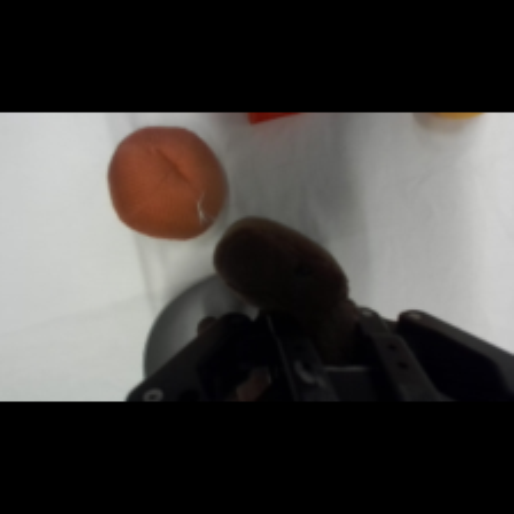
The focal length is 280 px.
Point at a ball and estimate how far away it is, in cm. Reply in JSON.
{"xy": [166, 182], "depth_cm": 19.5}
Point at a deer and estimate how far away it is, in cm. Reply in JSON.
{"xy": [281, 269], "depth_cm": 12.5}
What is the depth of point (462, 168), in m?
0.250
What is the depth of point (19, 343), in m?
0.301
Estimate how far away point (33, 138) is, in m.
0.260
